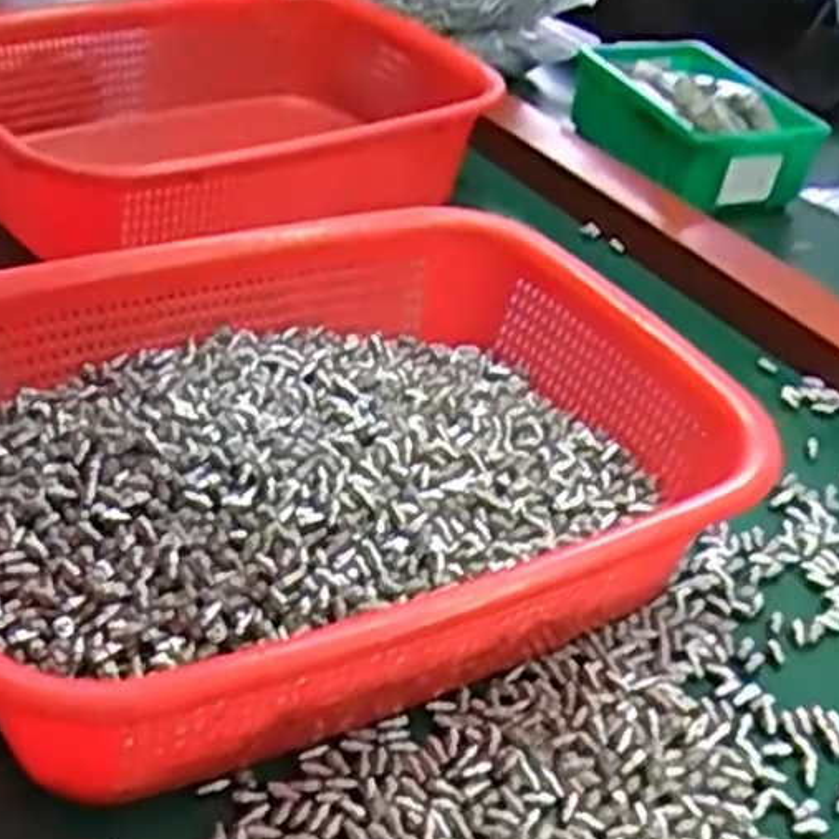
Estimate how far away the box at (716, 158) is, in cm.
73.4
